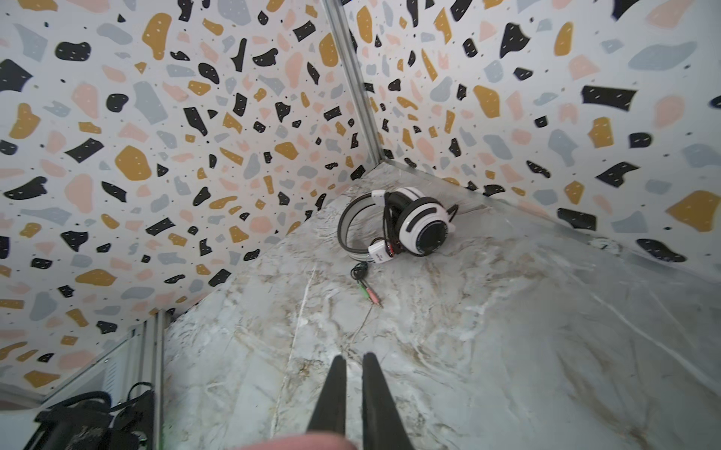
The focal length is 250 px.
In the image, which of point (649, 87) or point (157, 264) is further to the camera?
point (157, 264)

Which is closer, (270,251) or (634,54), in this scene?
(634,54)

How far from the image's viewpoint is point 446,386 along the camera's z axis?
0.334 metres

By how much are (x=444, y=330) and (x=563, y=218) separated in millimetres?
295

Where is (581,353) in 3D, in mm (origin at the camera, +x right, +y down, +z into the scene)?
(280, 150, 310)

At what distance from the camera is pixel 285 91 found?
621 mm

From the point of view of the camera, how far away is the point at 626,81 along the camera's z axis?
295 millimetres

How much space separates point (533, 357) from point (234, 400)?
0.454m

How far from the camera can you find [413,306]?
1.392 ft

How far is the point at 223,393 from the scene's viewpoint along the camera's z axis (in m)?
0.434

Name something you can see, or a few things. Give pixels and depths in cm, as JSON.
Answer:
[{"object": "white-and-black over-ear headset", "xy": [413, 226], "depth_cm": 43.4}]

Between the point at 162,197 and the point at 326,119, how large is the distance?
17.11 inches

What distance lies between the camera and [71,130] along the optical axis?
1.504ft

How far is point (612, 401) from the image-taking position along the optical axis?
0.900ft

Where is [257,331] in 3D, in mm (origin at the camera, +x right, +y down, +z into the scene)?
(-192, 201, 499)

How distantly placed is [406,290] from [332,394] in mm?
397

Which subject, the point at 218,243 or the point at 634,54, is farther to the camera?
the point at 218,243

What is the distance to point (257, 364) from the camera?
44.9cm
